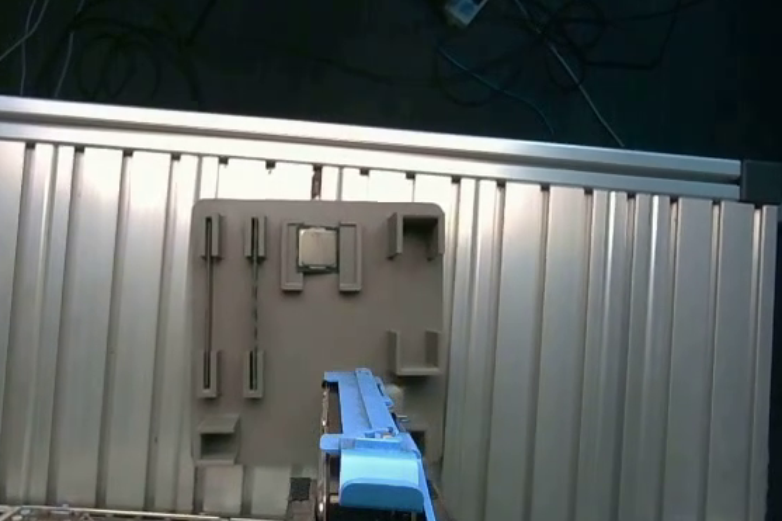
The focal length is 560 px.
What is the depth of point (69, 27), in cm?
127.0
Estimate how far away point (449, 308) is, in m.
0.47
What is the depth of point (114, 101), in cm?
127.1
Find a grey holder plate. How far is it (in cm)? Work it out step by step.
Position in the image: (306, 323)
Opposite edges: (193, 332), (441, 332)
Span in the image = 441 - 193 = 248 px
Actual span ≈ 19.9 cm
Depth = focal length * actual span / span in the image = 560 * 19.9 / 248 = 44.9 cm
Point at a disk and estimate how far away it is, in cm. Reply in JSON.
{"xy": [368, 458], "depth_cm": 12.3}
